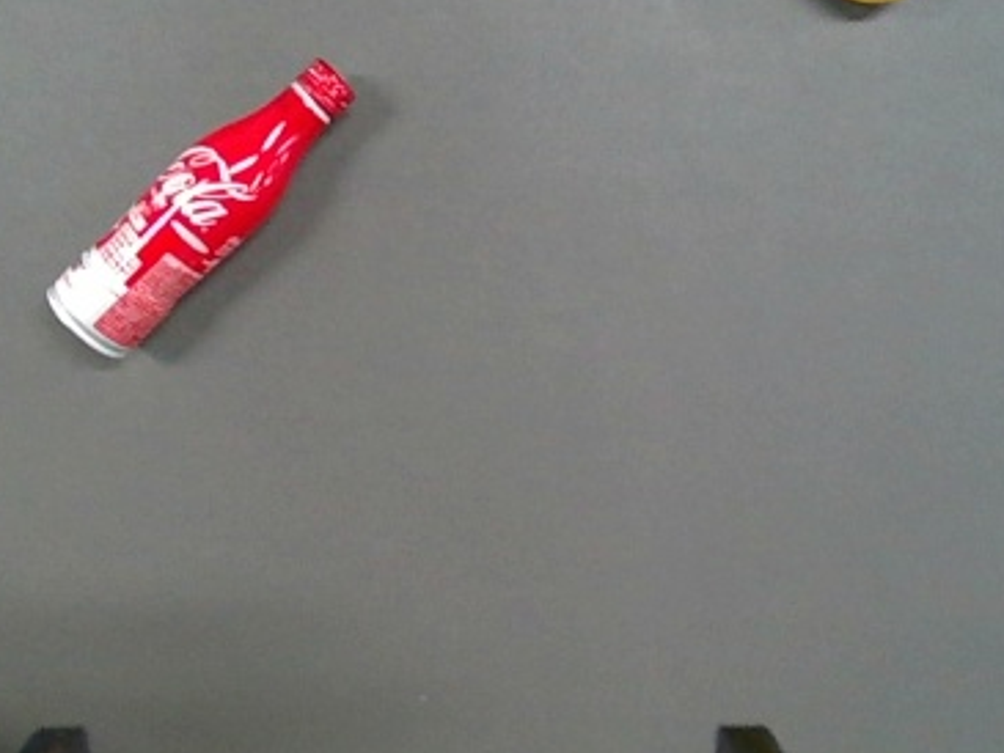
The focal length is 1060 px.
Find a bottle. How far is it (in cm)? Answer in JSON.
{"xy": [210, 201], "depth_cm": 52.6}
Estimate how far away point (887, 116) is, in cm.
57.4
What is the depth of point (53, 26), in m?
0.57
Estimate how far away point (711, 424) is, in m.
0.59
